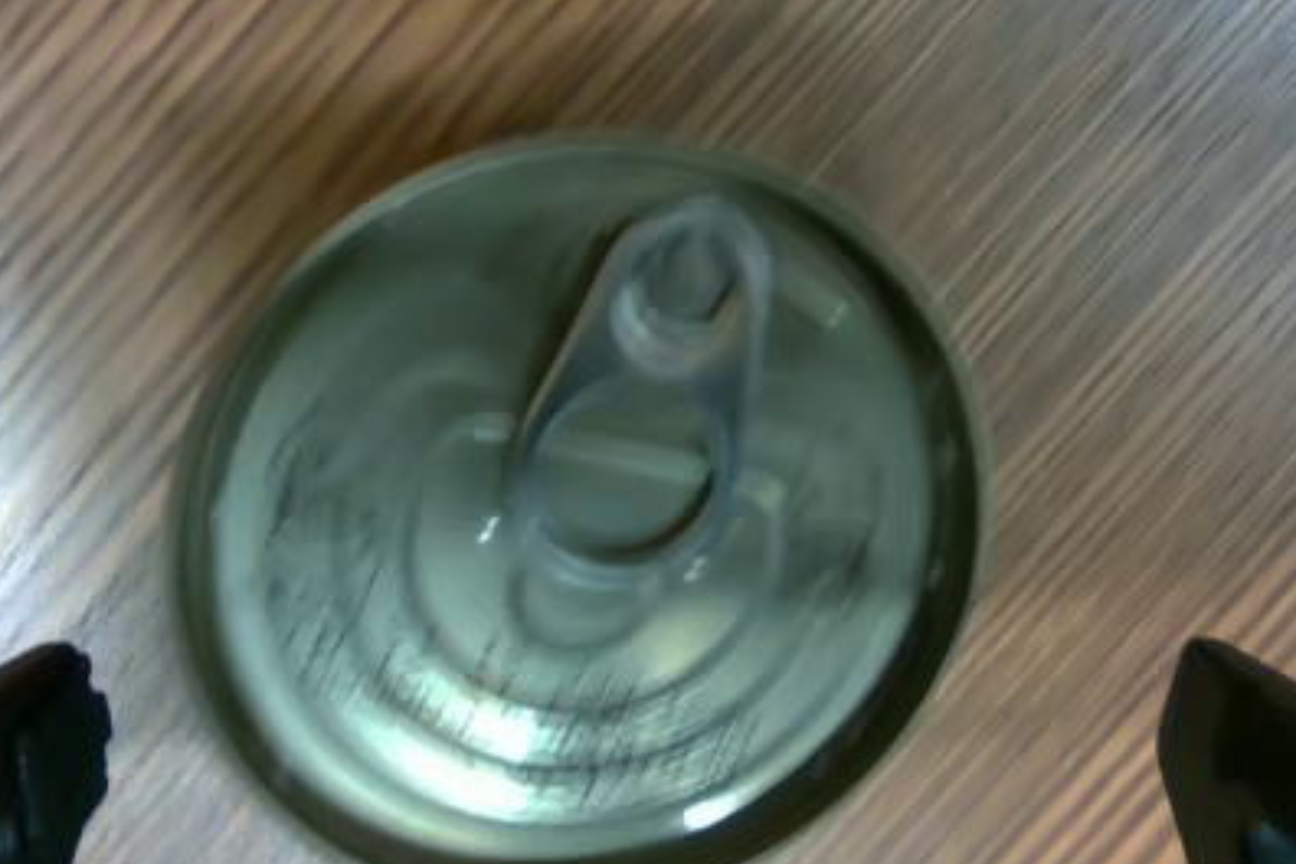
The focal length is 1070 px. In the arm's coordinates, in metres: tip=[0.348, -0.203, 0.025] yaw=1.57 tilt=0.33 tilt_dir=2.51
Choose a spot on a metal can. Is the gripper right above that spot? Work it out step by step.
Metal can: pixel (584, 489)
Spot straight below the gripper: (604, 646)
Gap right in the picture ≈ -0.002 m
Gap up in the picture ≈ 0.016 m
Picture right, in the arm's axes = (cos(yaw), sin(yaw)) = (cos(1.57), sin(1.57)) = (0.001, 1.000)
Picture up, in the arm's axes = (-sin(yaw), cos(yaw)) = (-1.000, 0.001)
Move = gap right × picture right + gap up × picture up = -0.002 × (0.001, 1.000) + 0.016 × (-1.000, 0.001) = (-0.016, -0.002) m
New position = tip + move = (0.348, -0.203) + (-0.016, -0.002) = (0.332, -0.205) m
Distance to move = √((-0.016)² + (-0.002)²) = 0.016 m
Lined up (within 0.02 m)? 0.016 < 0.02, so yes
